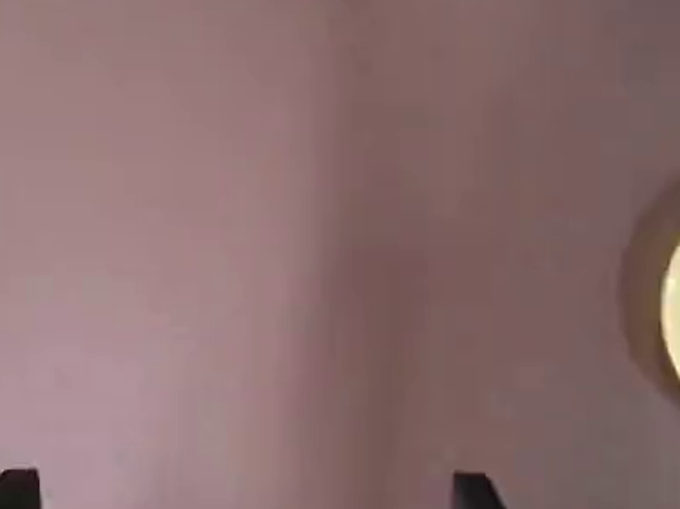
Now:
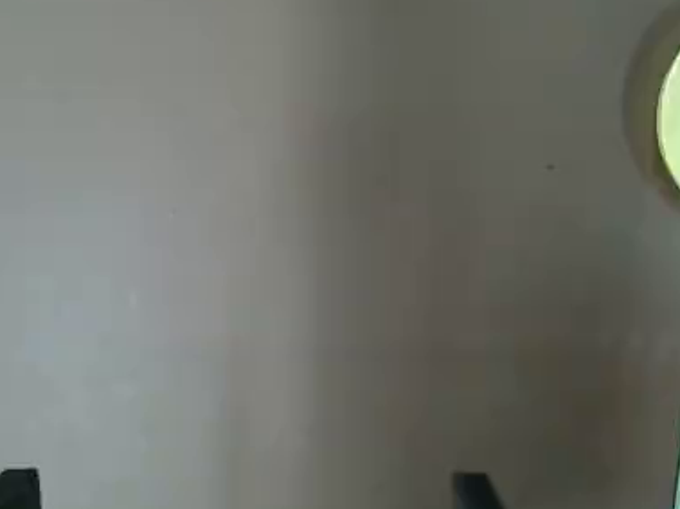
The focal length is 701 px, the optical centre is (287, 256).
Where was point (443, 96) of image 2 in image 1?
[405, 259]
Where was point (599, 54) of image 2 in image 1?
[591, 226]
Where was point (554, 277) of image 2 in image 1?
[527, 483]
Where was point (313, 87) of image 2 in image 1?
[255, 236]
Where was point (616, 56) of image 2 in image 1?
[610, 230]
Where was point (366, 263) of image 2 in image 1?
[300, 446]
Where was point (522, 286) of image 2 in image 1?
hidden
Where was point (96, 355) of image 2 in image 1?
out of view
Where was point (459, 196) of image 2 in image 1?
[417, 377]
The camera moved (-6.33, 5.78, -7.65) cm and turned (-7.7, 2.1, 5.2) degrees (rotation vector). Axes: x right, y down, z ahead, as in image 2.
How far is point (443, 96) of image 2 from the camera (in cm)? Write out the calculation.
Match in image 1: (405, 259)
Lens distortion: small
With the camera's turn undone = (405, 259) rotated by (7.7, -2.1, -5.2) degrees = (375, 155)
Disparity in x = 375 - 443 = -68 px
Pixels from centre = 375 - 287 = 88 px
Depth = (focal length * move right - pixels from centre * move ahead) / disparity = (701 * (-6.33) - 88 * (-7.65)) / (-68) = (-4437.33 - (-673.2)) / (-68) = -3764.13 / (-68) = 55.4 cm
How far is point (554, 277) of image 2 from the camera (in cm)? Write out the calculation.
Match in image 1: (527, 483)
Lens distortion: small
With the camera's turn undone = (527, 483) rotated by (7.7, -2.1, -5.2) degrees = (506, 360)
Disparity in y = 360 - 277 = 83 px
Pixels from centre = 360 - 256 = 104 px
Depth = (focal length * move down - pixels from centre * move ahead) / disparity = (701 * 5.78 - 104 * (-7.65)) / 83 = (4051.78 - (-795.6)) / 83 = 4847.38 / 83 = 58.4 cm
